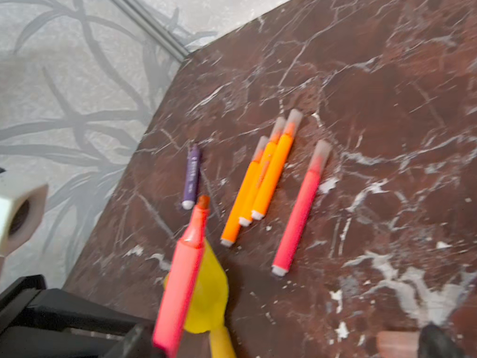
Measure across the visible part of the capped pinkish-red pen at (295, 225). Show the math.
Physical span ≈ 13.4 cm
Opposite edges: (277, 275), (326, 141)
Span in pixels = sqrt((326 - 277)^2 + (275 - 141)^2) = 143 px
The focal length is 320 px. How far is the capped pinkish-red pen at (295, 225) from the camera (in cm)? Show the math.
Depth = focal length * physical span / span in pixels = 320 * 13.4 / 143 = 30.0 cm
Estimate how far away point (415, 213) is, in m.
0.247
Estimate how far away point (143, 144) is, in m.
0.706
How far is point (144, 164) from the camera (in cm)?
64.3
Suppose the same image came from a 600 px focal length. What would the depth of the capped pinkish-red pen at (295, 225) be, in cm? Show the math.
Depth = focal length * physical span / span in pixels = 600 * 13.4 / 143 = 56.2 cm
